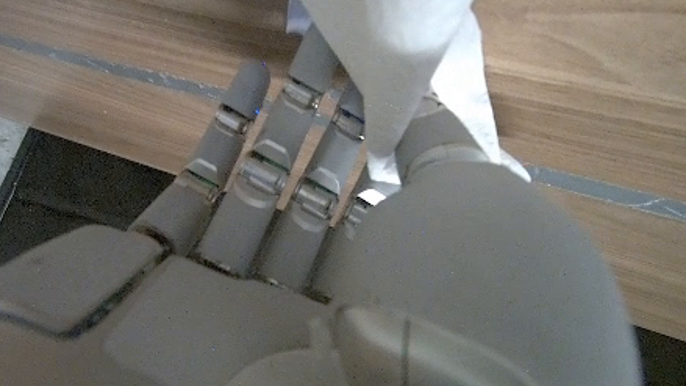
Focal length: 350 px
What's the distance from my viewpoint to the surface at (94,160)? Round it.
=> ~21 in
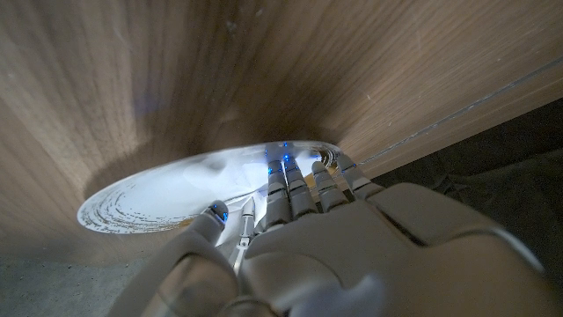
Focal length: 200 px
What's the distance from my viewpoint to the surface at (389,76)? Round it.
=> ~4 in
